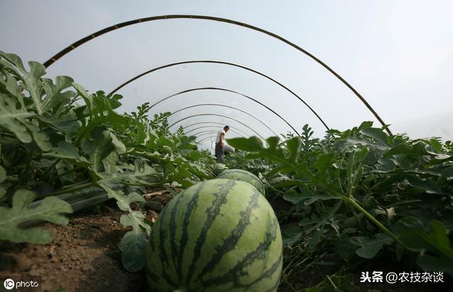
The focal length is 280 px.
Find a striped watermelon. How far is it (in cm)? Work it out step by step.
Position in the image: (243, 178)
Endpoints: (224, 171), (263, 185)
Size in pixels = √((263 − 224)² + (185 − 171)²) = 41 px
Physical size ≈ 22.9 cm
Distance = focal length × physical size / size in pixels = 280 × 22.9 / 41 = 156.4 cm
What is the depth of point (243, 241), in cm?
92.8
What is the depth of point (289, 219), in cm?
162.9
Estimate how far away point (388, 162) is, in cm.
123.5
